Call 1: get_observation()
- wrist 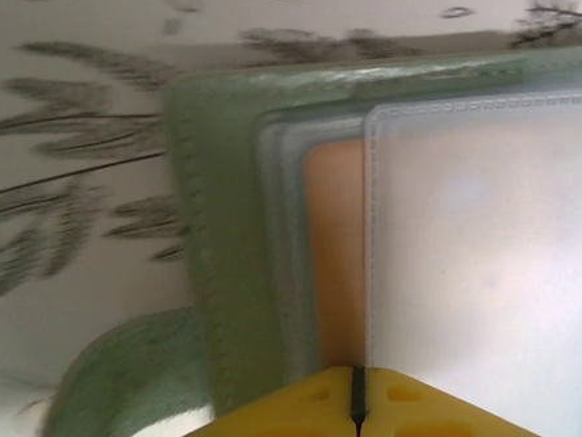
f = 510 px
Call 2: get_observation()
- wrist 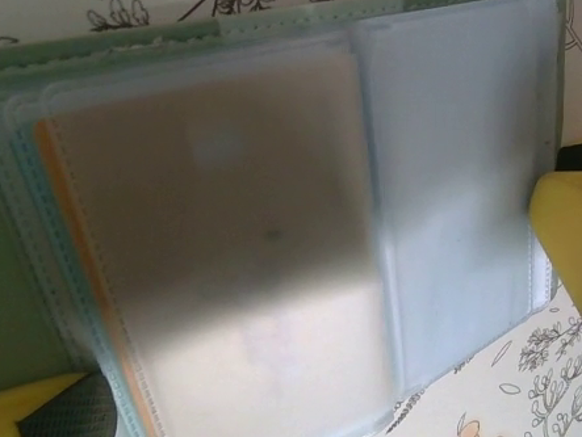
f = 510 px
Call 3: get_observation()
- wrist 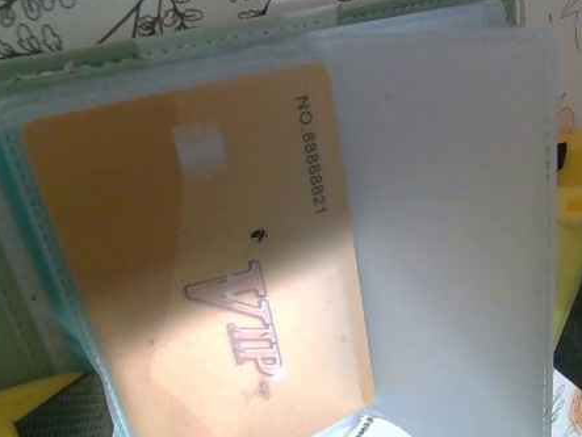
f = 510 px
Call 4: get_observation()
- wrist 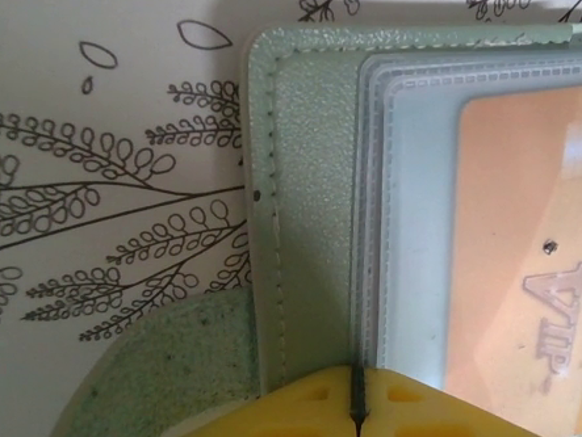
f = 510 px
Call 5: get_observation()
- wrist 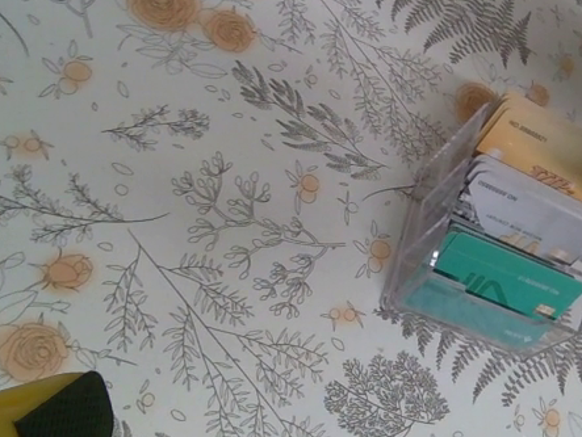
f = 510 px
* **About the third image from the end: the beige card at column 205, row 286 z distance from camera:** 0.097 meters.
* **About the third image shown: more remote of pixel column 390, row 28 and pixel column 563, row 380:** Pixel column 563, row 380.
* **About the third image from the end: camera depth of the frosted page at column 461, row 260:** 0.087 meters.
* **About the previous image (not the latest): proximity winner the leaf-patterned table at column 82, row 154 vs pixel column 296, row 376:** The leaf-patterned table at column 82, row 154.
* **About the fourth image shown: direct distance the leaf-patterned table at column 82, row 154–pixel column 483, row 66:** 0.059 meters.
